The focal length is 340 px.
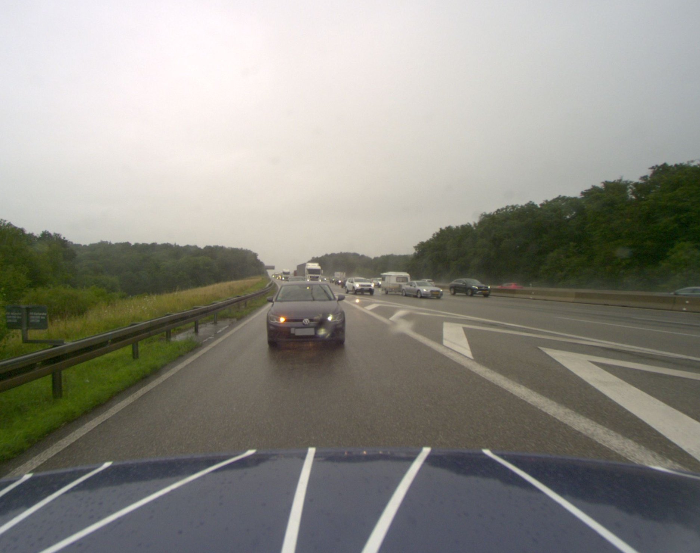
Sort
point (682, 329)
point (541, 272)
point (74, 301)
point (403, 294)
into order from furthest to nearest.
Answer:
point (541, 272) → point (403, 294) → point (74, 301) → point (682, 329)

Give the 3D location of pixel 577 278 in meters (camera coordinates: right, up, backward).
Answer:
(44.08, -0.46, -72.78)

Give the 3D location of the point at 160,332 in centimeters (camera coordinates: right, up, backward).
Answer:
(-387, -114, -646)

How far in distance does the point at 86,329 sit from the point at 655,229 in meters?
80.0

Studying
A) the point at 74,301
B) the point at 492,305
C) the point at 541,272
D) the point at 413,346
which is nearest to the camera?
the point at 413,346

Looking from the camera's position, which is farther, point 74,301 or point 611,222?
point 611,222

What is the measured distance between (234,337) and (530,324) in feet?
32.9

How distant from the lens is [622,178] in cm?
7535

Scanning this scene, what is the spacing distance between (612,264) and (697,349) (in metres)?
67.6

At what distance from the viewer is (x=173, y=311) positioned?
605 inches

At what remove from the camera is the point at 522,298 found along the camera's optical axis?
105ft

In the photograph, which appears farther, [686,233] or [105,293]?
[686,233]

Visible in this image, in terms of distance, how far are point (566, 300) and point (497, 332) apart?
70.2 ft

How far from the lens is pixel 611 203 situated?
253 ft

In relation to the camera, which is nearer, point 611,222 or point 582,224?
point 611,222

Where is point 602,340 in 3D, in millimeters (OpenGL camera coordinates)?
(6447, -1659, -9622)

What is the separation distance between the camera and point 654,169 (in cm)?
8038

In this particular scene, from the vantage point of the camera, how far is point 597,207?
247 feet

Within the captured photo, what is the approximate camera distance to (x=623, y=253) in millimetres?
64375

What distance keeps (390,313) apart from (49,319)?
18.7m

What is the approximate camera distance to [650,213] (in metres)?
76.9

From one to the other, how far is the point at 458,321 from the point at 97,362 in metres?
10.9

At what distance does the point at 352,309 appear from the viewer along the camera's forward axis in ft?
55.6
